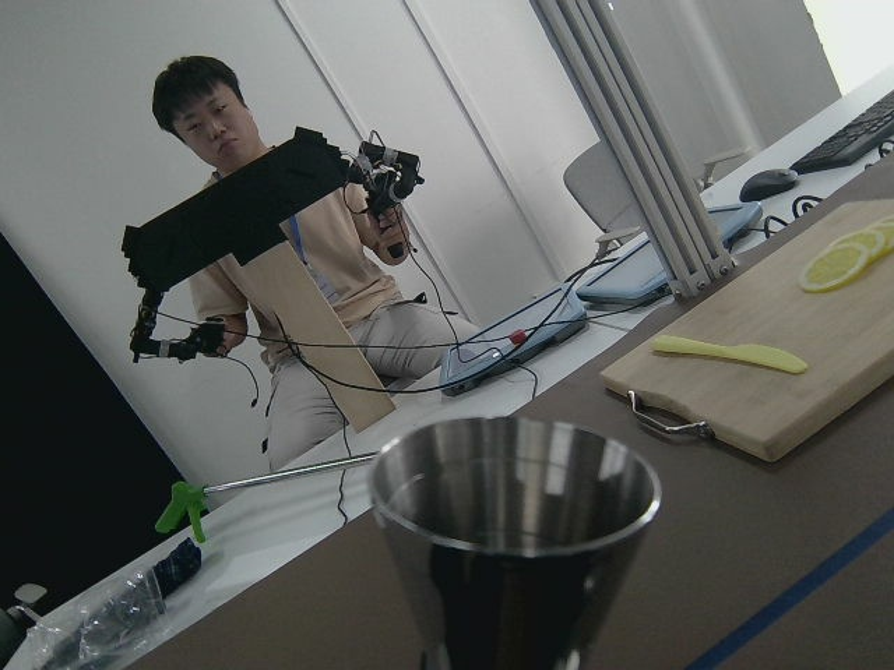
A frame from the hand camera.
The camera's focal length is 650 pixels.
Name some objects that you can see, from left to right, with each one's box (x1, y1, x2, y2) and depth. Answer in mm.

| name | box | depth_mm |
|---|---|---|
| clear plastic bag | [28, 570, 166, 670] | 906 |
| green reacher grabber | [155, 452, 379, 543] | 1168 |
| blue plastic case | [440, 283, 587, 396] | 1181 |
| blue plastic case | [576, 202, 763, 304] | 1124 |
| wooden cutting board | [601, 200, 894, 462] | 471 |
| yellow plastic knife | [651, 335, 809, 374] | 500 |
| black computer mouse | [739, 169, 799, 202] | 1240 |
| black keyboard | [791, 91, 894, 174] | 1200 |
| lemon slice | [799, 241, 870, 292] | 554 |
| lemon slice | [830, 228, 887, 262] | 551 |

